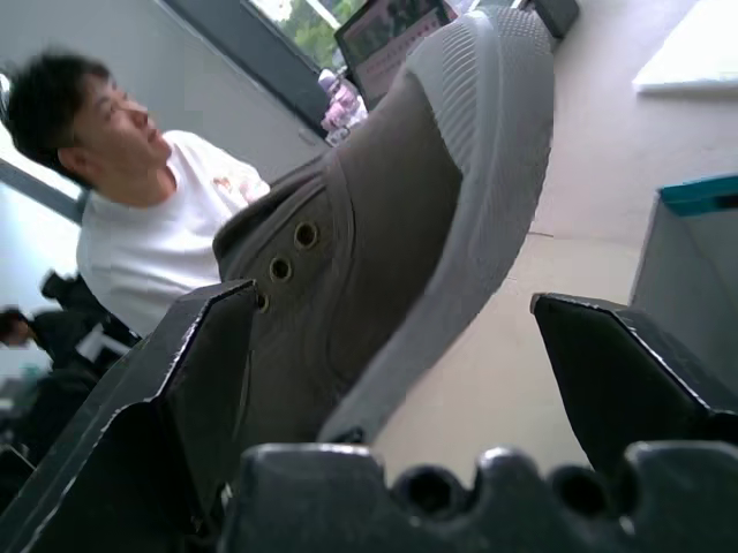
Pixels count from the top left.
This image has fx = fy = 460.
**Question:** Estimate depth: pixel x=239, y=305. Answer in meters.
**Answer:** About 0.088 m.

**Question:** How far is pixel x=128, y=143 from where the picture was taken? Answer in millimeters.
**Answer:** About 819 mm.

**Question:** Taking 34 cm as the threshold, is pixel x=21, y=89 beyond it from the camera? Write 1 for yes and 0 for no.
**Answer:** 1

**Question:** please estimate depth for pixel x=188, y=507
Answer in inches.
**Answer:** About 2.5 in.

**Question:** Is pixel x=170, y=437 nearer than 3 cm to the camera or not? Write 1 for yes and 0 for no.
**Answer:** 0

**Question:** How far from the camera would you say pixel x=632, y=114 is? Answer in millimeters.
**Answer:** About 359 mm.

